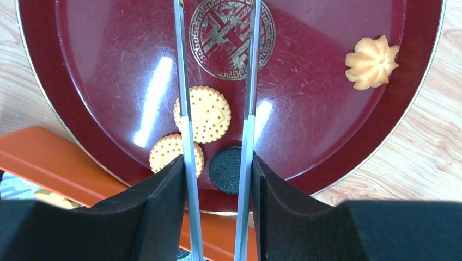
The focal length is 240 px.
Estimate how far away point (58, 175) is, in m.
0.173
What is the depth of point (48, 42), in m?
0.180
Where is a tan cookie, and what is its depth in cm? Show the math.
Location: (211, 111)
Edges: (209, 87), (213, 140)
Span in pixels = sqrt((213 - 209)^2 + (140 - 87)^2) = 53 px
Actual span: about 4.5 cm
Depth = focal length * actual span / span in pixels = 240 * 4.5 / 53 = 20.4 cm
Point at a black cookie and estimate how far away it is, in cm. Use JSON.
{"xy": [225, 163], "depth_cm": 20.6}
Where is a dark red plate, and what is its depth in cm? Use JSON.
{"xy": [100, 43], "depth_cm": 18.9}
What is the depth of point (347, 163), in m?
0.204
